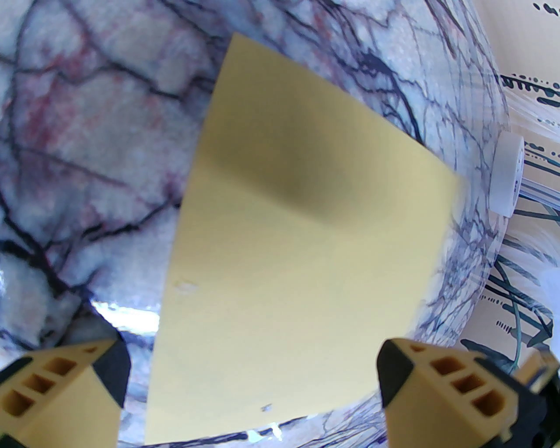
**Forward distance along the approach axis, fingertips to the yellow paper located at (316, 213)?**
4.2 cm

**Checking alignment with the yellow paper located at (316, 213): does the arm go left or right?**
right

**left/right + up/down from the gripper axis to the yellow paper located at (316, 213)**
3.2 cm to the right / 3.0 cm up

